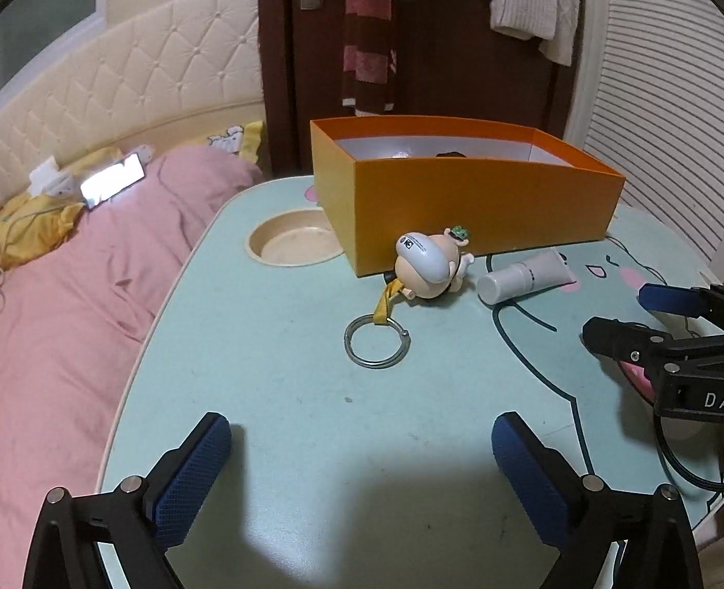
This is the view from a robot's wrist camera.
Looking at this photo, is the spot at (225, 215) or the spot at (514, 307) farther from where the picture was taken? Return JSON.
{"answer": "spot at (225, 215)"}
How far into the scene is the spot at (351, 537), counting from the camera (inches)? No need to be exact. Return JSON.
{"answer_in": 3}
For this image, determine the depth of the spot at (266, 386). (in inches) No need to be exact. Return JSON.
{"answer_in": 5}
Estimate how far from the lens the spot at (366, 287) is. (in inches) No need to be exact. Return JSON.
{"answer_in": 7}
Please report the distance between the lens and the spot at (439, 175). (in inches) No need to be exact. Return JSON.
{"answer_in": 6}
From this vantage point, how far off is the spot at (364, 344) (inches)? No need to be exact. Return JSON.
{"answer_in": 6}
